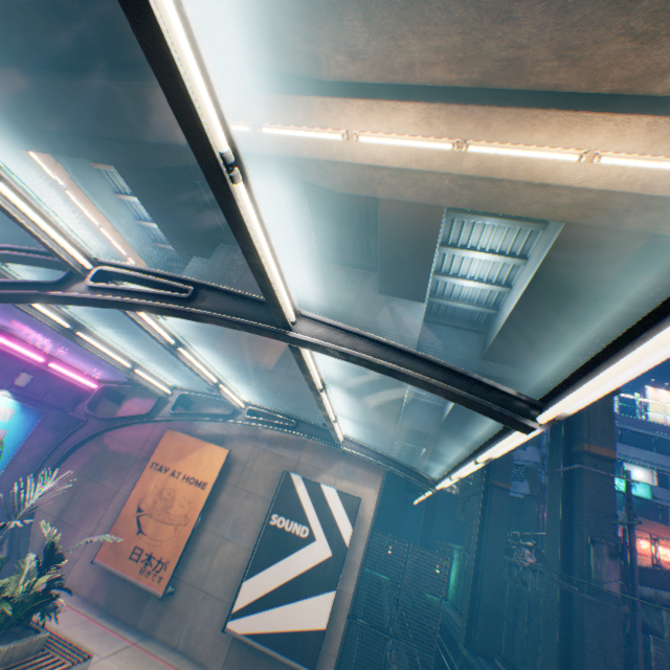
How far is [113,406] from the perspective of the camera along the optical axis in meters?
14.0

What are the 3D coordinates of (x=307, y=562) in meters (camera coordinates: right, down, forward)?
(-0.81, 6.67, 9.81)

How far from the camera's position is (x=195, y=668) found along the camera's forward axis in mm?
9289

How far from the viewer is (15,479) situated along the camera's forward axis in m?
11.6

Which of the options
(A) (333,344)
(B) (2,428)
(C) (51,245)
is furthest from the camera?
(B) (2,428)

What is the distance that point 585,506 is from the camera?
1408cm

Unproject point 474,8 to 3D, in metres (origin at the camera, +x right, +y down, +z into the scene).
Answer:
(2.43, -5.67, 5.82)

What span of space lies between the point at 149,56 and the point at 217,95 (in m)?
0.42

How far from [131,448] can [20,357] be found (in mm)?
4995

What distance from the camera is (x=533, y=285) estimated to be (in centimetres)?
1185

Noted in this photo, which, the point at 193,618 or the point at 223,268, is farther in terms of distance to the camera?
the point at 223,268

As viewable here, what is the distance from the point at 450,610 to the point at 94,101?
47681mm

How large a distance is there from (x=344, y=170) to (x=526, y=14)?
4.82 meters

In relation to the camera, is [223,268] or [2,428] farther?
[223,268]

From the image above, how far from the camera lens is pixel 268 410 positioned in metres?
11.6

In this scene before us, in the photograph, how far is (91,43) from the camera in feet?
28.8

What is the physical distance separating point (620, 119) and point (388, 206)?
19.8 feet

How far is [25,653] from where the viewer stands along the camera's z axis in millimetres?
6516

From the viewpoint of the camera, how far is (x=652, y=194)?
22.4 feet

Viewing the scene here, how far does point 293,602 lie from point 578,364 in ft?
52.6

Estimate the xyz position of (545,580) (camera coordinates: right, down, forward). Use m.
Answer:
(9.13, 10.63, 14.50)

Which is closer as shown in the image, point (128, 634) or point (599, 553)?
point (128, 634)

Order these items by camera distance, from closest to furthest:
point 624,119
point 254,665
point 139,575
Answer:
point 624,119, point 254,665, point 139,575
